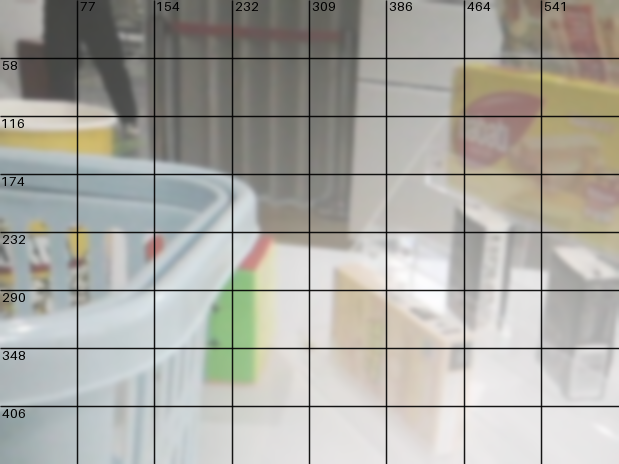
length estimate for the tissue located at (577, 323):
86 millimetres
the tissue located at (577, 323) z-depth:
414 millimetres
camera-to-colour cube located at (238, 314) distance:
560 millimetres
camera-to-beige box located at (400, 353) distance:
513 millimetres
